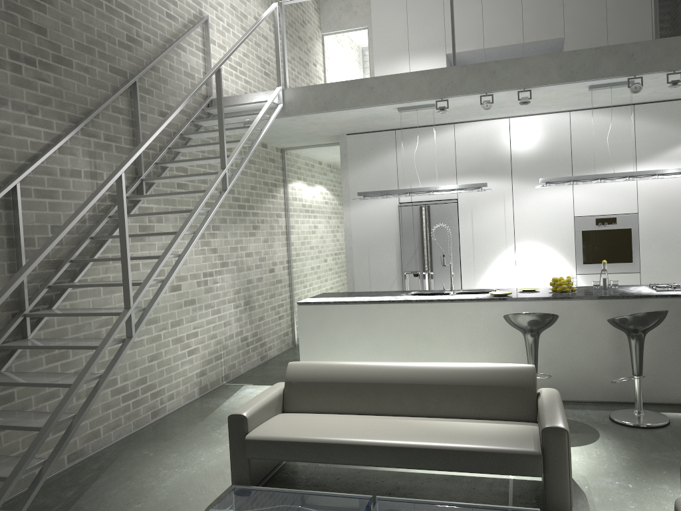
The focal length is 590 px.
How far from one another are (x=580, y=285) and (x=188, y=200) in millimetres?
4704

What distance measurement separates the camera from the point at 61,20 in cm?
462

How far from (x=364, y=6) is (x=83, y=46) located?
696 centimetres

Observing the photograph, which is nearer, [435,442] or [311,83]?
[435,442]

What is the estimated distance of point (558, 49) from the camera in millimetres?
9639

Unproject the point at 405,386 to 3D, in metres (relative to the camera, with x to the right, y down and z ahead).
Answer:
(0.45, 0.91, 4.13)

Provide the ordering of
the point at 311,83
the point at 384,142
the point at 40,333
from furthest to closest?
the point at 311,83 > the point at 384,142 > the point at 40,333

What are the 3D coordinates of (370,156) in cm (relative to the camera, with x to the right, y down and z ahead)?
(39, -132, 781)

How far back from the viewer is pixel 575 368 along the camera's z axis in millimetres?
5408

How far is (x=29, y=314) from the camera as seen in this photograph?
160 inches

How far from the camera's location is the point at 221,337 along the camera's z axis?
6.86 metres

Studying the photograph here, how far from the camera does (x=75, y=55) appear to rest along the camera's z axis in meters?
4.75

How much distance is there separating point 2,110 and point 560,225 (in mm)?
5922

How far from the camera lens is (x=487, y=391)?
3.96 metres

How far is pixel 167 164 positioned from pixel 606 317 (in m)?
4.31

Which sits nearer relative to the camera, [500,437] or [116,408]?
[500,437]

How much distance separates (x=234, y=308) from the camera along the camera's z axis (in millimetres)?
7188

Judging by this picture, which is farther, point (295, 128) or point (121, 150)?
point (295, 128)

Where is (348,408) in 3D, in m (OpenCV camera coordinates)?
(0.06, 1.09, 4.21)

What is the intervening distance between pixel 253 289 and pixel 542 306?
3.76 metres

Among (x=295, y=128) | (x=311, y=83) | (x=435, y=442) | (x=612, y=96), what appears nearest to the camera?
(x=435, y=442)

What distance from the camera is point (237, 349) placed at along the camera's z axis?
7.23 meters

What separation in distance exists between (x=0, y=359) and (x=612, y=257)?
20.8ft
